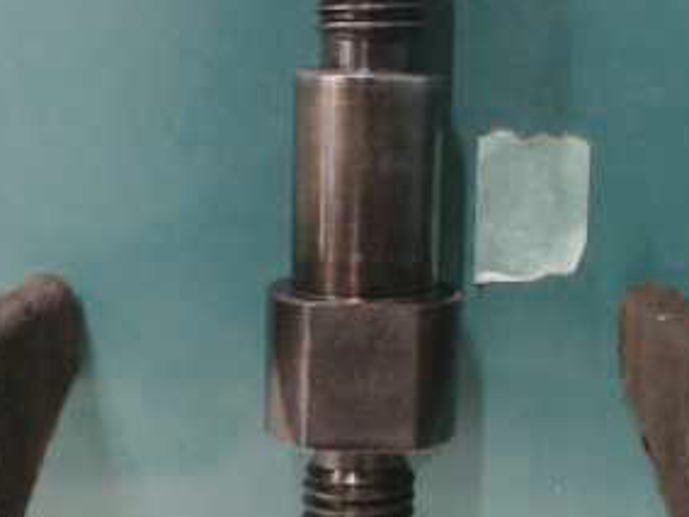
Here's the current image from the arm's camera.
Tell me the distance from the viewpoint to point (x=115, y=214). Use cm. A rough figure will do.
Roughly 17 cm.
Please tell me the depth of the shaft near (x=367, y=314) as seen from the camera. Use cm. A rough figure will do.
Roughly 15 cm.
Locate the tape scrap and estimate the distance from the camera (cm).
(x=532, y=202), 16 cm
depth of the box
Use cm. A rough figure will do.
I don't see any box in this image.
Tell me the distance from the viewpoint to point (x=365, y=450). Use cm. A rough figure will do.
Roughly 15 cm.
